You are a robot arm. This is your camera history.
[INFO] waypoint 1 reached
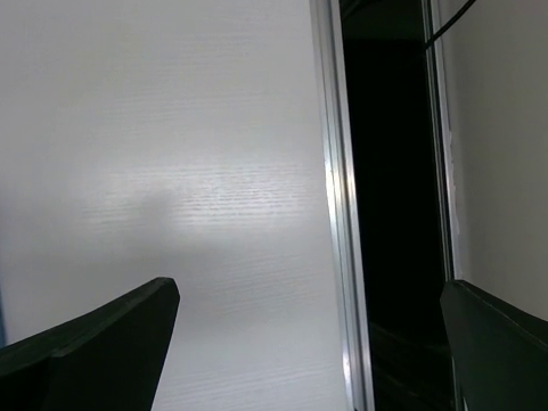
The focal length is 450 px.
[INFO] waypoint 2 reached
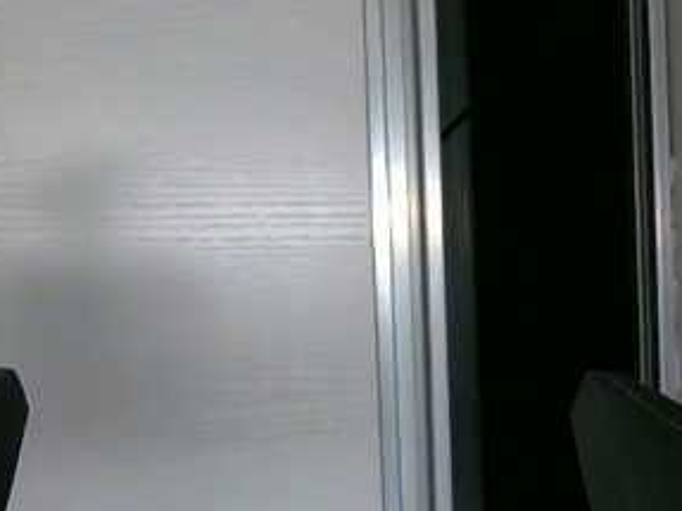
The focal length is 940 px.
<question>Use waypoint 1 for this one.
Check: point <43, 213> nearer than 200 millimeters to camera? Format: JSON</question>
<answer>{"result": false}</answer>
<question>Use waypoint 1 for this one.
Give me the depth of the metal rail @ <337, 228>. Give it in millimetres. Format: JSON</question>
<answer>{"result_mm": 487}</answer>
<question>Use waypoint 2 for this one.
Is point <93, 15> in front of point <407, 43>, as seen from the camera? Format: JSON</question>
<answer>{"result": true}</answer>
